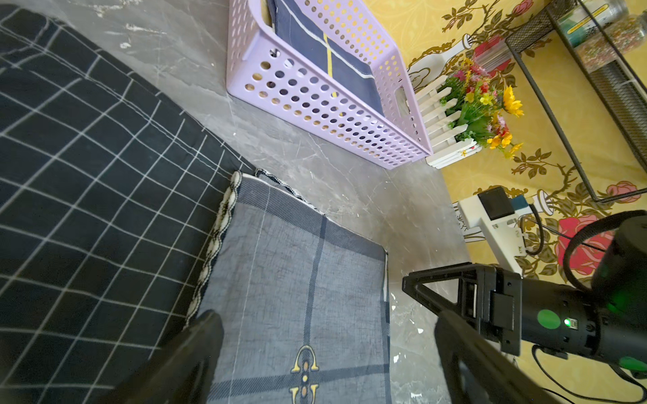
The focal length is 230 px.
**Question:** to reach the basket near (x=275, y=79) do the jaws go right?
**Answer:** No

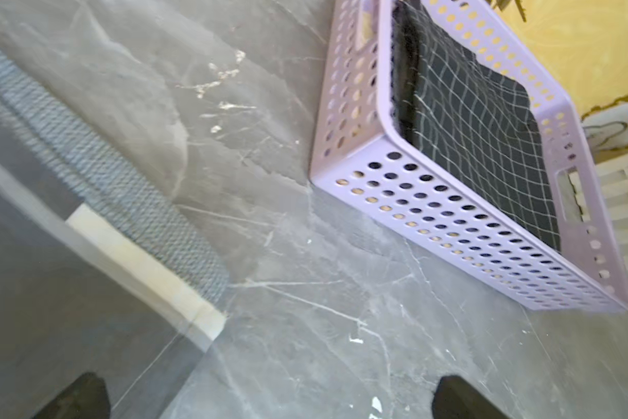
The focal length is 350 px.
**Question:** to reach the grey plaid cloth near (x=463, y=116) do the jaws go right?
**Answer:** Yes

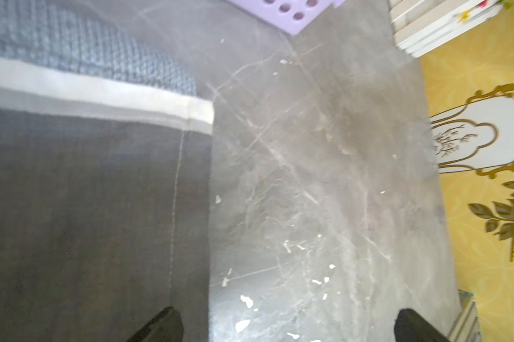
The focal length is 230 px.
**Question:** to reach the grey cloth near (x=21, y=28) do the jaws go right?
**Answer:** No

